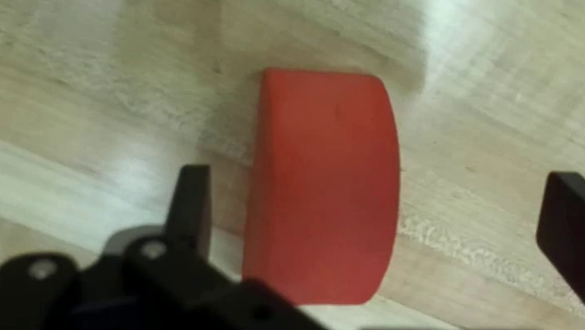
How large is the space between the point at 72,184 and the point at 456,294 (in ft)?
0.484

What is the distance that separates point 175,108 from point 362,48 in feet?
0.198

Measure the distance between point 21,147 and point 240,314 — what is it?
4.92 inches

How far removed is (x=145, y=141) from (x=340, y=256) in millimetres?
73

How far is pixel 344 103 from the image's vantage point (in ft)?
0.547

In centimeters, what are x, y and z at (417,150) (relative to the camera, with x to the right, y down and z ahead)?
(4.2, -0.5, 20.5)

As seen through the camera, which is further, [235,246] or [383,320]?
[383,320]

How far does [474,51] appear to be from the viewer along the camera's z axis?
0.624 ft

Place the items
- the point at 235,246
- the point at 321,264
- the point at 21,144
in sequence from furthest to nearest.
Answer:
1. the point at 235,246
2. the point at 21,144
3. the point at 321,264

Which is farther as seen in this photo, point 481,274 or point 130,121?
point 481,274

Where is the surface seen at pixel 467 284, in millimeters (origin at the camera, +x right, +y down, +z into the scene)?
(66, 45, 238)

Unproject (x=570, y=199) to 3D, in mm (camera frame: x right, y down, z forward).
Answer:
(66, 8, 149)

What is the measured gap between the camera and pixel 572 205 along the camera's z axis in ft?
0.486

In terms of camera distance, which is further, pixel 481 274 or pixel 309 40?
pixel 481 274

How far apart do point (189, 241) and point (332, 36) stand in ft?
0.285

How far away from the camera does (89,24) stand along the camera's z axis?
17.0cm

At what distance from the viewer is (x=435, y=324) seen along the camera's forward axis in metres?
0.245

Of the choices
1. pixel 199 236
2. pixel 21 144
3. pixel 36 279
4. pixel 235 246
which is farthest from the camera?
pixel 235 246

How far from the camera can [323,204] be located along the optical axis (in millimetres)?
156

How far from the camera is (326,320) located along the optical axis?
23.6 centimetres

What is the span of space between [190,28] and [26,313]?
0.102 m

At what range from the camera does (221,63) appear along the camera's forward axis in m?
0.181

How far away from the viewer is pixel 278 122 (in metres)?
0.160
